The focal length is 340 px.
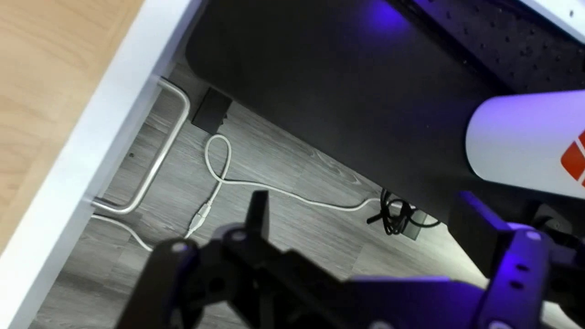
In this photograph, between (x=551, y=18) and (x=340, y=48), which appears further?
(x=551, y=18)

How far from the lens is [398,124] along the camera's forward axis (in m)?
0.323

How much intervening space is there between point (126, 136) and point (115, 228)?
79.1 cm

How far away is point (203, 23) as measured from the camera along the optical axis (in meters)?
0.249

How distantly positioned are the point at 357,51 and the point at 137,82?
190mm

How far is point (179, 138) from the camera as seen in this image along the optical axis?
0.932 m

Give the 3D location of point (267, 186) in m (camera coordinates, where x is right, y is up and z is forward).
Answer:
(-0.087, -0.064, 1.059)

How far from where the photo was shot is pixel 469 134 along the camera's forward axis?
1.129 feet

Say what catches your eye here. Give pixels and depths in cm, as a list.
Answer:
- black platform [328, 92]: 29.2 cm
- metal handle [157, 160]: 26.5 cm

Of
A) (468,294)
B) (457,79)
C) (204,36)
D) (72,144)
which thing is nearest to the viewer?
(468,294)

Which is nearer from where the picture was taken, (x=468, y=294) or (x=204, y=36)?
(x=468, y=294)

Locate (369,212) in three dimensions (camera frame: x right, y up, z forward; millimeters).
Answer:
(268, -169, 1217)

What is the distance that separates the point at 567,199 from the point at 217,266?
1.515ft

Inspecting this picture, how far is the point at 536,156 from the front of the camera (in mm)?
282

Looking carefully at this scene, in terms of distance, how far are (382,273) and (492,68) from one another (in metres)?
1.078

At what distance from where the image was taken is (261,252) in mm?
102

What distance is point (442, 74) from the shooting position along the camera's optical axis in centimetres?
33.0

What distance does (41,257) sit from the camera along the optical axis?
17.3cm
